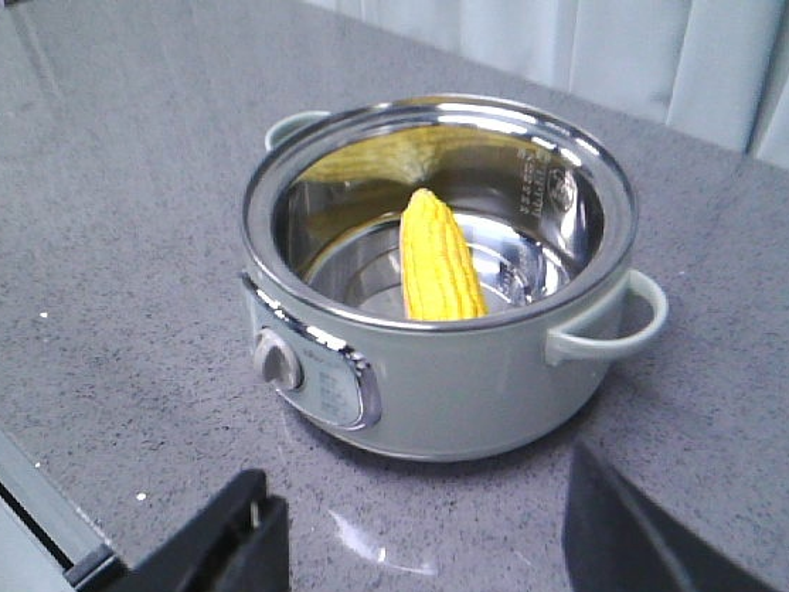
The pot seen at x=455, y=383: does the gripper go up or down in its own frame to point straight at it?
down
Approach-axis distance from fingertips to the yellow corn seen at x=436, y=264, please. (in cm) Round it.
33 cm
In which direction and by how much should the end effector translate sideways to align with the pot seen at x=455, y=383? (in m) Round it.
0.02 m right
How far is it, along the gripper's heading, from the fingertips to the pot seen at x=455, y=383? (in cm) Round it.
23 cm
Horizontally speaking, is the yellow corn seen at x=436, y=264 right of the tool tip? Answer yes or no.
yes
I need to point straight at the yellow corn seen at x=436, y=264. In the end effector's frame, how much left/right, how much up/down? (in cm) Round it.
1 cm right, 5 cm down
